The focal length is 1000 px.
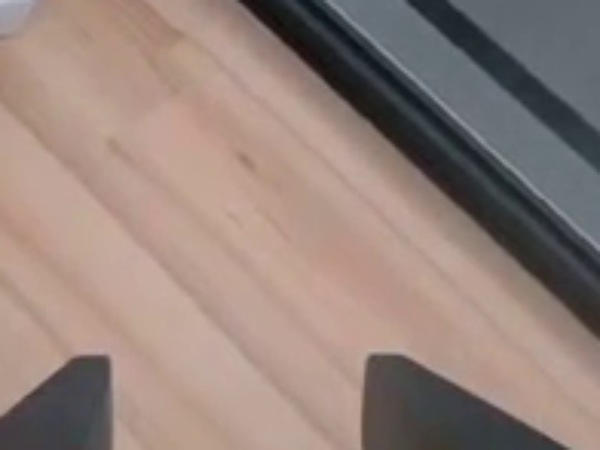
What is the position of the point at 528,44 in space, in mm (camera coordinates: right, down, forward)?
(387, -315, 1799)

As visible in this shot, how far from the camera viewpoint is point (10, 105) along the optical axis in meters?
0.408

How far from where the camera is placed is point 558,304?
0.459m

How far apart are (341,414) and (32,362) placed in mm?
122

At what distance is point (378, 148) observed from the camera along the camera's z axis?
466mm

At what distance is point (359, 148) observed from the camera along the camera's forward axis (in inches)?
18.22

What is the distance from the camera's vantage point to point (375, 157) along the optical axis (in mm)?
463

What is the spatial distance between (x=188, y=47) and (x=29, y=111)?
0.085 m

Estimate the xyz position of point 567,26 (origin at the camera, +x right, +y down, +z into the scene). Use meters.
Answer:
(0.468, -0.356, 1.854)

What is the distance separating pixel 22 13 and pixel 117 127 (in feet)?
0.209

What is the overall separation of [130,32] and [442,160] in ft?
0.502

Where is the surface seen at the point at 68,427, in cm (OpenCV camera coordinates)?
(-2.0, 1.7, 8.3)

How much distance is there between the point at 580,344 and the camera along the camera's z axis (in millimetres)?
453

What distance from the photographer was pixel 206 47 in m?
0.460

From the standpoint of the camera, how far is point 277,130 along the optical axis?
451 mm

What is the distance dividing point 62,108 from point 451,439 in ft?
1.170

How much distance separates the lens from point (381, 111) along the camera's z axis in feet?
1.533
